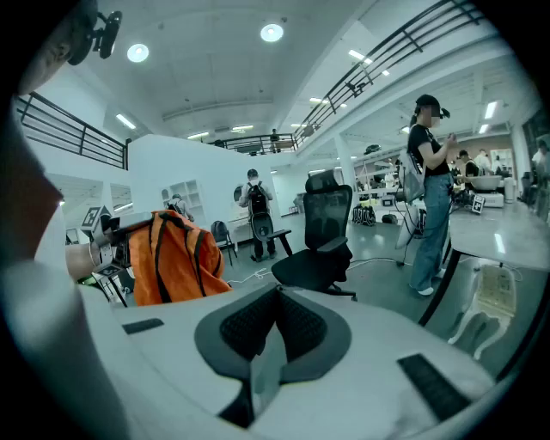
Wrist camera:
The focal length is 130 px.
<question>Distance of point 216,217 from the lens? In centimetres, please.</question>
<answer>Maybe 289.2 cm.</answer>
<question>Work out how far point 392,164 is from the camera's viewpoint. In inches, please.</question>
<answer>The depth is 80.3 in.</answer>
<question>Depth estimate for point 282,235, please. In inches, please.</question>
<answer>44.9 in or so.</answer>
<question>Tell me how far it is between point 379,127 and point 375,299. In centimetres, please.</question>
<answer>My estimate is 402.5 cm.</answer>
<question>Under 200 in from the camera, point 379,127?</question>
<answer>Yes.</answer>
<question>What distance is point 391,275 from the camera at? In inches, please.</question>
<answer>I'd say 40.6 in.</answer>
